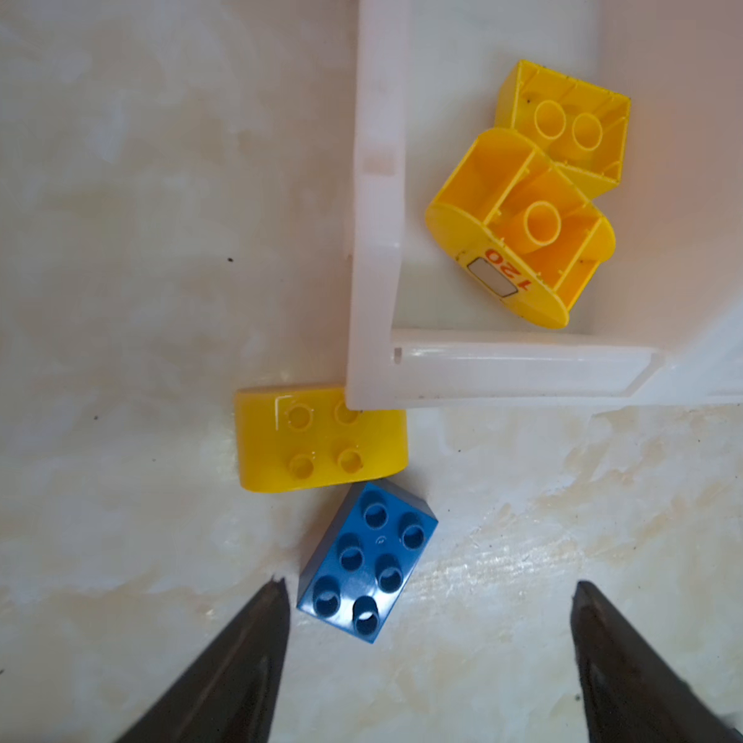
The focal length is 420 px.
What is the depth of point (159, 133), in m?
0.14
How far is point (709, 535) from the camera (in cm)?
21.2
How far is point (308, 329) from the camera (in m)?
0.16
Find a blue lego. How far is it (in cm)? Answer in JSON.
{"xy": [366, 562], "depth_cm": 15.0}
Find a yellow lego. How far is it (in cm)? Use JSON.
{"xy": [319, 437], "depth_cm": 14.4}
